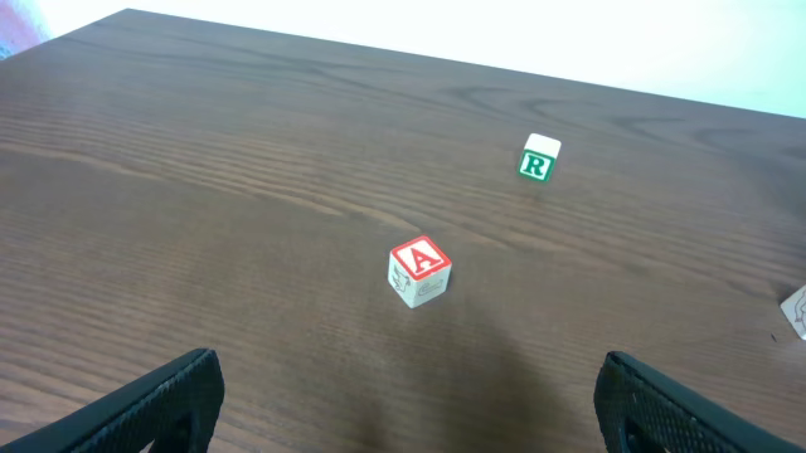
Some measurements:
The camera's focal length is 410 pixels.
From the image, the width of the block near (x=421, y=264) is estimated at 1.6 inches.
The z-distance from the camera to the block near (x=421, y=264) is 10.3 inches.
